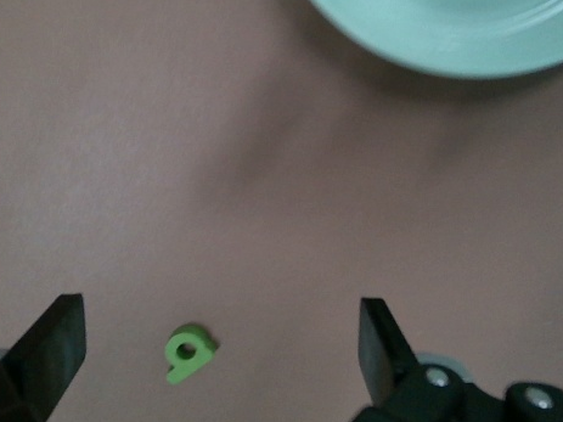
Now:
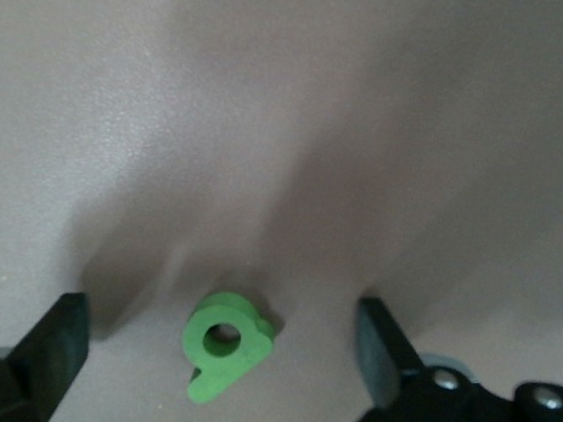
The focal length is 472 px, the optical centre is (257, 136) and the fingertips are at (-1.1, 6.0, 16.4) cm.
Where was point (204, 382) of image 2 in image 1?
[176, 373]
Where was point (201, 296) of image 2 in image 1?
[176, 325]
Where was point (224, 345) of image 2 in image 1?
[187, 354]
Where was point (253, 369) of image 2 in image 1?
[202, 366]
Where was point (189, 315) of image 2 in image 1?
[168, 337]
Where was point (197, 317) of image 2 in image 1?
[173, 339]
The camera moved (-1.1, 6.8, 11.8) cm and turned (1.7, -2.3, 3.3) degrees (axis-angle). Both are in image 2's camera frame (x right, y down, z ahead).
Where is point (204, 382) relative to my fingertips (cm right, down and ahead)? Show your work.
Same point in image 1: (176, 373)
Lens distortion: small, but the point shifts too little to triangulate reliably
Depth ≈ 14.4 cm
Right of the camera = (x - centre x) * depth / focal length = (204 - 257) * 14.4 / 472 = -1.6 cm
Down from the camera = (y - centre y) * depth / focal length = (382 - 136) * 14.4 / 472 = 7.5 cm
Offset = (right, down, depth) - fingertips = (-1.6, 7.5, 14.4) - (-1.1, 6.0, 16.4) = (-0.5, 1.5, -2.0) cm
Between the fingers? maybe
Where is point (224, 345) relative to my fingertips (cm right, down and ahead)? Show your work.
Same point in image 1: (187, 354)
Lens distortion: small
Corrected for the turn = (187, 354) rotated by (-1.7, 2.3, -3.3) degrees = (219, 373)
Shift in y = 373 - 345 = 28 px
Pixels from centre = 373 - 136 = 237 px
Depth = (focal length * move down - pixels from centre * move ahead) / shift = (472 * 6.8 - 237 * 11.8) / 28 = (3209.6 - 2796.6) / 28 = 413 / 28 = 14.8 cm
Right of the camera = (x - centre x) * depth / focal length = (224 - 257) * 14.8 / 472 = -1.0 cm
Down from the camera = (y - centre y) * depth / focal length = (345 - 136) * 14.8 / 472 = 6.6 cm
Offset = (right, down, depth) - fingertips = (-1.0, 6.6, 14.8) - (-1.1, 6.0, 16.4) = (0.1, 0.6, -1.6) cm
Between the fingers? yes
